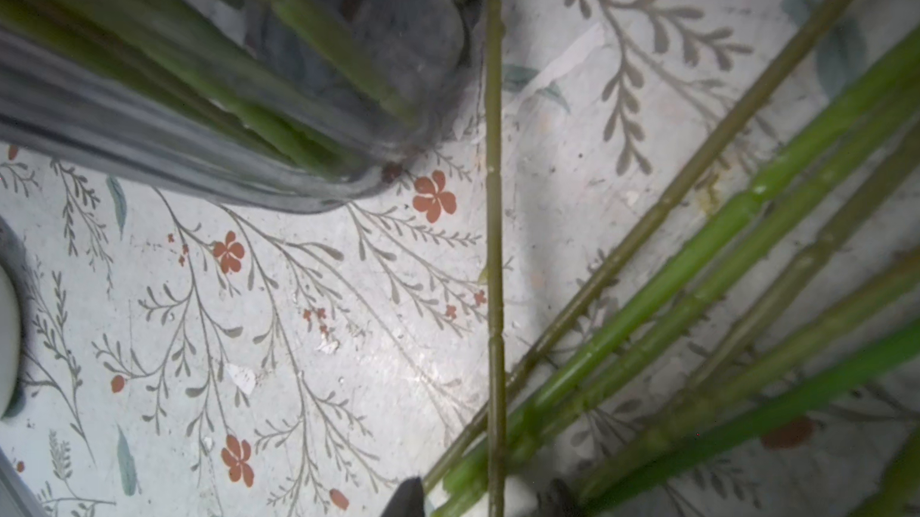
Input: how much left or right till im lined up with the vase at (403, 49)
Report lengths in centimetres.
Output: 1.5 to the left
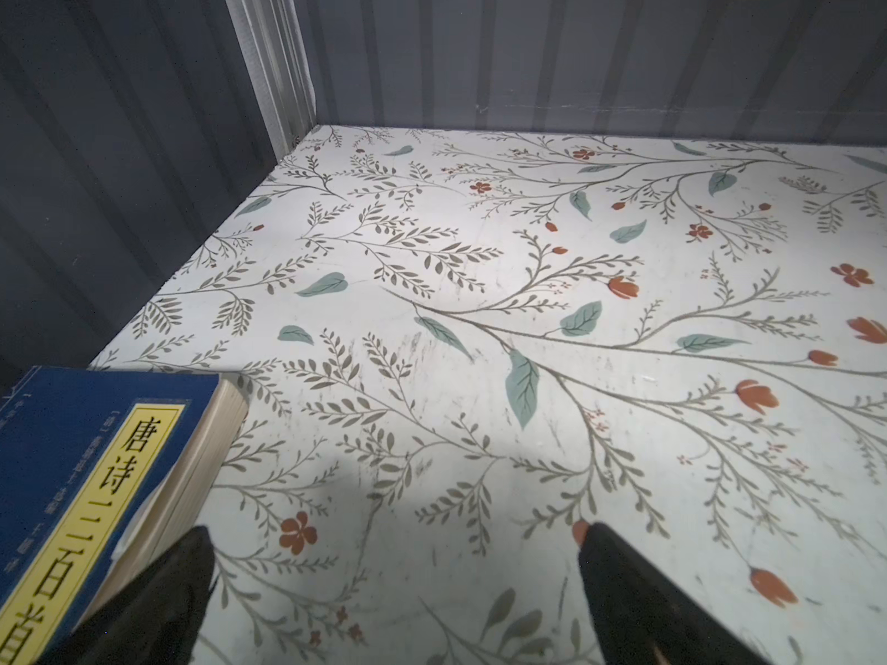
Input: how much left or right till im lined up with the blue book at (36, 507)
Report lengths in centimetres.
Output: 14.2 to the left
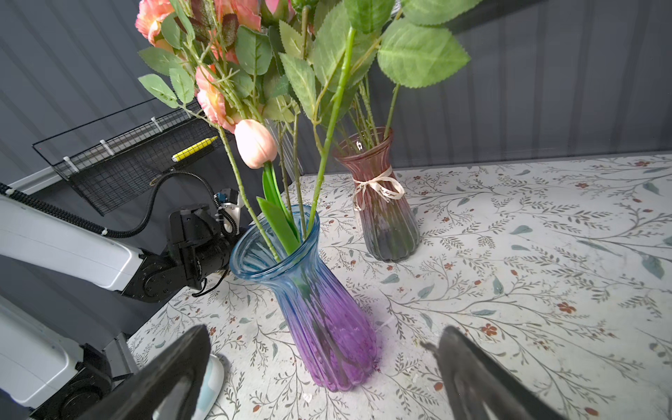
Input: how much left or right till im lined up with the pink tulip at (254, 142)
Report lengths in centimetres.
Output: 6.0 to the left
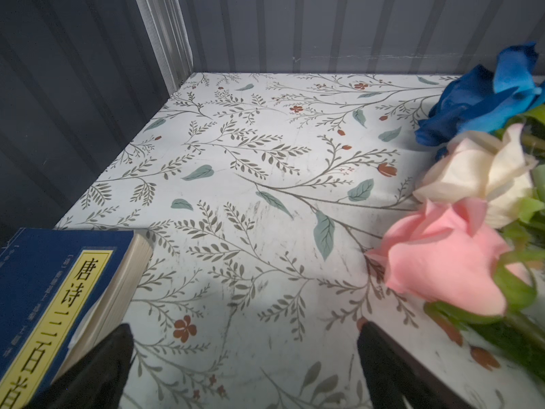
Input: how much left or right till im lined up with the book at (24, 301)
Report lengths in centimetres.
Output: 14.7 to the left
